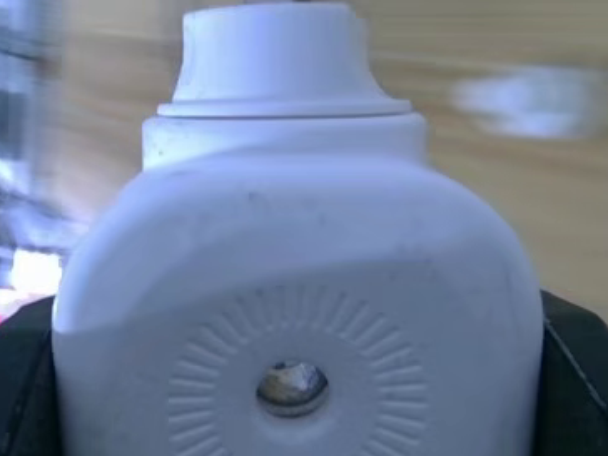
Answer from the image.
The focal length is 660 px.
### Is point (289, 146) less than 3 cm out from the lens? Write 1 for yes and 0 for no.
0

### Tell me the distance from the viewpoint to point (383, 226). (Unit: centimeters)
7 cm

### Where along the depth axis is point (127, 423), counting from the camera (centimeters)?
7 cm

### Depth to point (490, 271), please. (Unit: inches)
3 in

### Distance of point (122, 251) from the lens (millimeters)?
68 mm

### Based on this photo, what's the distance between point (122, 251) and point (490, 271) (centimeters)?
4 cm

